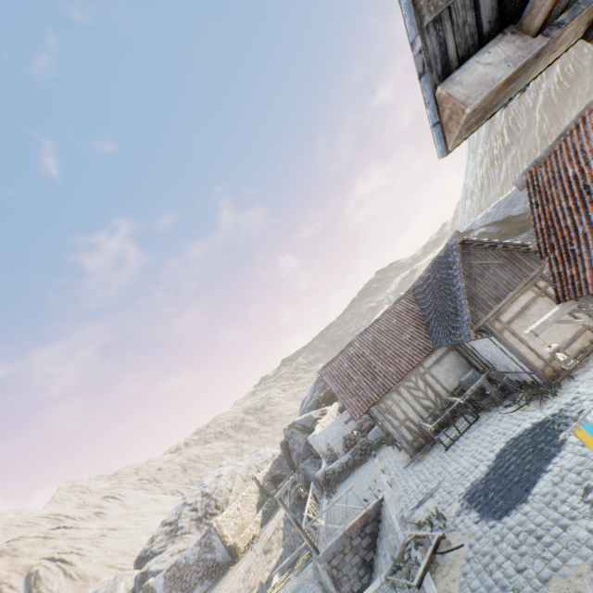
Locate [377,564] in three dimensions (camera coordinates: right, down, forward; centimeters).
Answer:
(333, 1102, 1218)

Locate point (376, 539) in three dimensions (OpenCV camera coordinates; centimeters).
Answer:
(350, 1063, 1296)

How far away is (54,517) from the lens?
67.1 meters

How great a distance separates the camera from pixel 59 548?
1938 inches

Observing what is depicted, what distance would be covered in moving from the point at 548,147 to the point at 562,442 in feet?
25.2

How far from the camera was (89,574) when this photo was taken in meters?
43.3

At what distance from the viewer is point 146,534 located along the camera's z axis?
2168 inches

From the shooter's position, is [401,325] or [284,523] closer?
[401,325]

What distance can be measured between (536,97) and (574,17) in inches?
4110

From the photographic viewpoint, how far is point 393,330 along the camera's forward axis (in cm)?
1714

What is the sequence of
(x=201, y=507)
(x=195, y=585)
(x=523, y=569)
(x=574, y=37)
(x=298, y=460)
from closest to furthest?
(x=574, y=37) → (x=523, y=569) → (x=195, y=585) → (x=298, y=460) → (x=201, y=507)

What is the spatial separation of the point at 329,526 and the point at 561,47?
16.4m

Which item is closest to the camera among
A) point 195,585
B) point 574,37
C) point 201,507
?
point 574,37

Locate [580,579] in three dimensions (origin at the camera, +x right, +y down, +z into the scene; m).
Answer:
(4.89, 4.87, 5.11)

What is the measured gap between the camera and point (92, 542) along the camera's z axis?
168ft

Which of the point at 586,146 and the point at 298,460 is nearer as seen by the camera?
the point at 586,146

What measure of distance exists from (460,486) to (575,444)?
3.64 m

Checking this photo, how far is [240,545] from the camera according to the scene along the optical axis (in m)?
22.9

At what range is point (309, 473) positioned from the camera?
1046 inches

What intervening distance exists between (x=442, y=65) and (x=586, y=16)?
1.04 meters

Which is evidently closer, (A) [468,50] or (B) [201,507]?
(A) [468,50]

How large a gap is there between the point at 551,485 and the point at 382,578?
5576 millimetres

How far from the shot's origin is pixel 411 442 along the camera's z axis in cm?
1411
